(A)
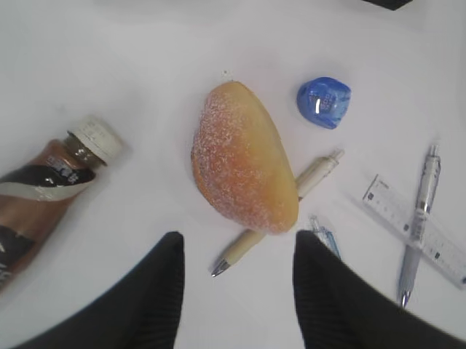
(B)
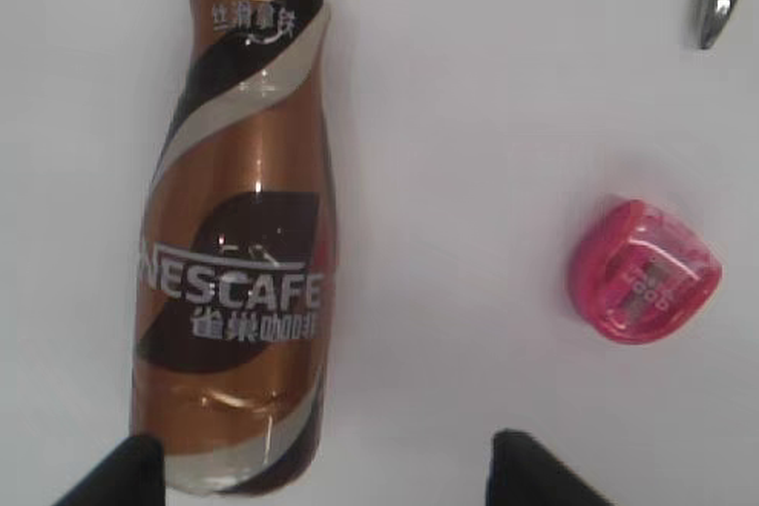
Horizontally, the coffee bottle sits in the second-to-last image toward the left.
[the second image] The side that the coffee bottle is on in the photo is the left.
